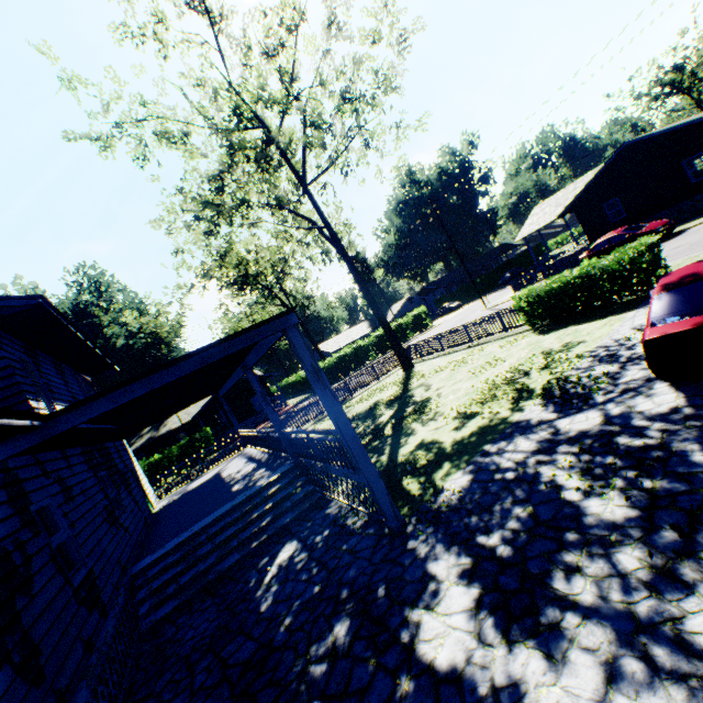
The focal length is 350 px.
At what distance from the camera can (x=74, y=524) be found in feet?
23.7

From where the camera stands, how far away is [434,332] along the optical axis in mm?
39188

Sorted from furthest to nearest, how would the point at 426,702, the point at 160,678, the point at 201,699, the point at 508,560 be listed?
the point at 160,678, the point at 201,699, the point at 508,560, the point at 426,702

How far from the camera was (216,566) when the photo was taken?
8.27 metres

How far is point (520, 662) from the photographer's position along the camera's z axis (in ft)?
10.9

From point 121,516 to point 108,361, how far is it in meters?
8.25

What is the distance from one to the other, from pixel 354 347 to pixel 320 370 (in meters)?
37.6

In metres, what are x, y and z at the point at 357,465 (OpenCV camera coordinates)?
(0.11, 2.08, 6.42)

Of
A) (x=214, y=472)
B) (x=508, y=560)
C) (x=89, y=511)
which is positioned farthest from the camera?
(x=214, y=472)

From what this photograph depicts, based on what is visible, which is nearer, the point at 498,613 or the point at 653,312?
the point at 498,613

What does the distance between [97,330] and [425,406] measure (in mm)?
59404

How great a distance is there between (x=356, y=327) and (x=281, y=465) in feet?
181

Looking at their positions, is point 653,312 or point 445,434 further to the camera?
point 445,434

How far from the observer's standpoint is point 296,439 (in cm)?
981

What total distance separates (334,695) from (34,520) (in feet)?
18.3

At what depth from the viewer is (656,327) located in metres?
6.03

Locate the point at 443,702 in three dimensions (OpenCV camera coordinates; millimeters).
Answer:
(874, 3344, 3350)

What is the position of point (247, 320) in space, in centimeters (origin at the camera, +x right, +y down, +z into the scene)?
(-1774, -535, 6006)

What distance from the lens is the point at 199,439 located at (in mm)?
35281

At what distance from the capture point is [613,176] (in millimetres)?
26578

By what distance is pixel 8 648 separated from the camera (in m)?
3.99

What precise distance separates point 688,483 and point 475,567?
277 centimetres

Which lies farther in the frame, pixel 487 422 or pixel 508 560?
pixel 487 422
